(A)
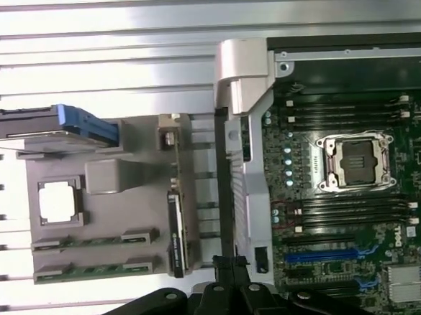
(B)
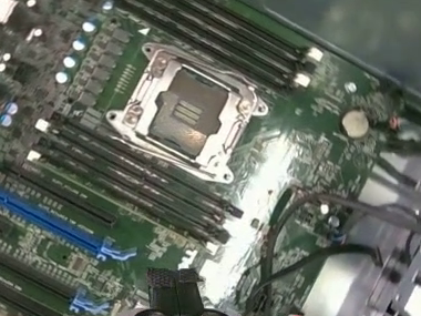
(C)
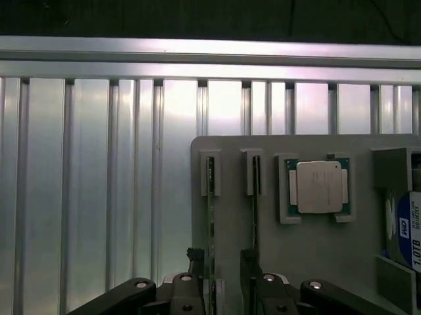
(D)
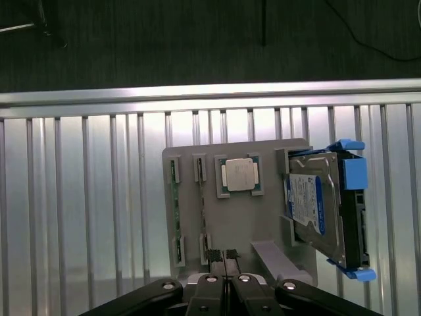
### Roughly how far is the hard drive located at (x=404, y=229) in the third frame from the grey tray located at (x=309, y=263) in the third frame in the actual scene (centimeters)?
8 centimeters.

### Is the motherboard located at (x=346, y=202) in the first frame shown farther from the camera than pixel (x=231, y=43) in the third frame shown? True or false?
True.

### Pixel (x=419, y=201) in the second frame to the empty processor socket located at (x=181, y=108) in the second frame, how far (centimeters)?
20 centimeters.

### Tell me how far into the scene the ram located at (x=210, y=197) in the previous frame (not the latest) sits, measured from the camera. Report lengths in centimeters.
21 centimeters.

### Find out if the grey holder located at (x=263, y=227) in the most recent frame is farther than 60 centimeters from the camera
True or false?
False.

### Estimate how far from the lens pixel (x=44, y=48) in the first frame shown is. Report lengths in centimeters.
39 centimeters.

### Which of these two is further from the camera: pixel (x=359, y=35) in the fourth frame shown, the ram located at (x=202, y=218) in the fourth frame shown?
Pixel (x=359, y=35) in the fourth frame shown.

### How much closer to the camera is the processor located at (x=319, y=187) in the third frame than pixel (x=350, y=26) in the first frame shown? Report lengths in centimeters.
18 centimeters.

